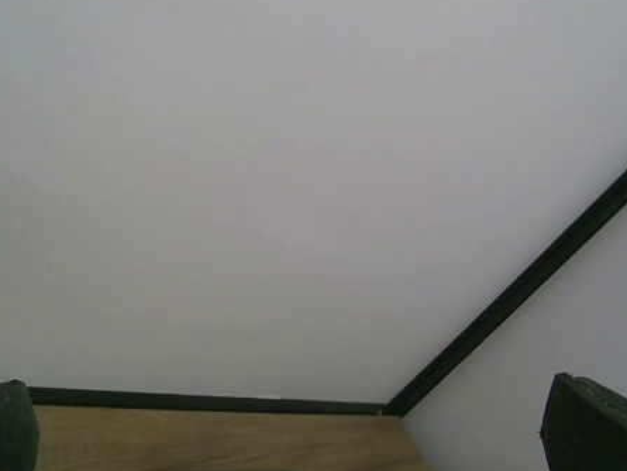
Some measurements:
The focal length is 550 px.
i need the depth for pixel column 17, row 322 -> It's about 0.549 m away.
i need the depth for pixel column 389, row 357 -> It's about 0.969 m away.
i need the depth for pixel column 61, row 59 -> It's about 0.403 m away.
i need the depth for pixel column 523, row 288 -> It's about 0.986 m away.
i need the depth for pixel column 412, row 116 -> It's about 0.613 m away.
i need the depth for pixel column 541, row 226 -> It's about 0.911 m away.
